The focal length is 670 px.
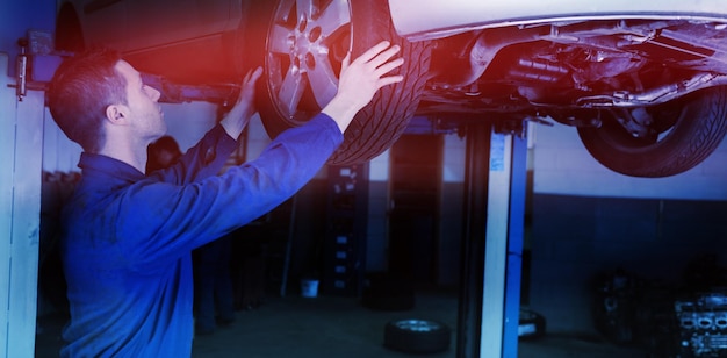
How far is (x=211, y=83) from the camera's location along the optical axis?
3299 mm

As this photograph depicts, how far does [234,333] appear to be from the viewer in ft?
19.9

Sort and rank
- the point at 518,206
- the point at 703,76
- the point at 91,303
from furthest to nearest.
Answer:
1. the point at 518,206
2. the point at 703,76
3. the point at 91,303

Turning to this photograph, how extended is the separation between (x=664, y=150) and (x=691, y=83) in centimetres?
64

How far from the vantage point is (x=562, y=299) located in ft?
23.1

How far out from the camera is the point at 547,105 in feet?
9.66

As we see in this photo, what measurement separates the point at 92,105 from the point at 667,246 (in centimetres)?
633

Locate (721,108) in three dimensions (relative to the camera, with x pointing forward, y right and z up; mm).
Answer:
(2982, 1599, 314)

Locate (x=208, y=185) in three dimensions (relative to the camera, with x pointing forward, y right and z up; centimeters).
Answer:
(150, -35, -1)

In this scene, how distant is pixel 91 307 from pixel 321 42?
109 centimetres

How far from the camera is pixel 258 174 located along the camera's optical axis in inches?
58.2

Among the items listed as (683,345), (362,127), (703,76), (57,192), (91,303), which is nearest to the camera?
(91,303)

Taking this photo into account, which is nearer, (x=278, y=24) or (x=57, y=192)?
(x=278, y=24)

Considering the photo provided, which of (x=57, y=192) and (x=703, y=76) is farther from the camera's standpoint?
(x=57, y=192)

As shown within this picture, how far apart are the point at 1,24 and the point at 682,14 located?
2384 millimetres

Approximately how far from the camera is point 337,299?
7906 millimetres

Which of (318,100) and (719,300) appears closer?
(318,100)

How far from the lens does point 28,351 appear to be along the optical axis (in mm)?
2750

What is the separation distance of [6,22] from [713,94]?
2968 mm

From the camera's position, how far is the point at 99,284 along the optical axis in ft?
5.28

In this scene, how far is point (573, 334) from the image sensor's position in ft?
21.6

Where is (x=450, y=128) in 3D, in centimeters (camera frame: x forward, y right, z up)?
(468, 61, 35)

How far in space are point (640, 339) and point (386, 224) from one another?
3562 millimetres
